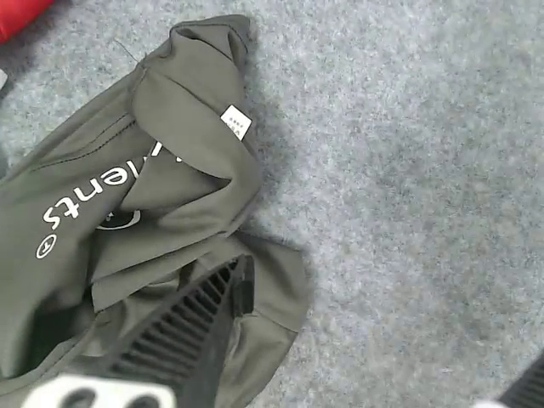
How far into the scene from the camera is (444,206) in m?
0.250

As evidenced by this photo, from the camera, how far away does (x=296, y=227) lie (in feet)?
0.822

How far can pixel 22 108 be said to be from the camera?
0.244m

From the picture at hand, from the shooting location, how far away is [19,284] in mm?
199

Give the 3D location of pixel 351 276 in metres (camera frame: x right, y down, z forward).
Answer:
(0.055, 0.050, 0.254)

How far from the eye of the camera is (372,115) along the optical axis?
24.6 centimetres

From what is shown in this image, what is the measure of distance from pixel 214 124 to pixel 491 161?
0.177m

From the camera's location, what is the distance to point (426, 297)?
25.5cm

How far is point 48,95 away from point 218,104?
0.114m

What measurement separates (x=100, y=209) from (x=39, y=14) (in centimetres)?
13.0

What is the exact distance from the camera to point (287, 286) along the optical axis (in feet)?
0.807

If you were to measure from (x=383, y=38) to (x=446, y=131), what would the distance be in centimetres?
7.1

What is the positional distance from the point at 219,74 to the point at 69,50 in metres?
0.102

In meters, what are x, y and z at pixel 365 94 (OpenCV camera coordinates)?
(0.061, -0.067, 0.245)

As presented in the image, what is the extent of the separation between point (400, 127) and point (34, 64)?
0.234m

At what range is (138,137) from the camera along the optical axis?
0.227 meters

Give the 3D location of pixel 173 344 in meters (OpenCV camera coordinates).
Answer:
(-0.022, 0.034, 0.091)

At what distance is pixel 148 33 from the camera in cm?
24.1
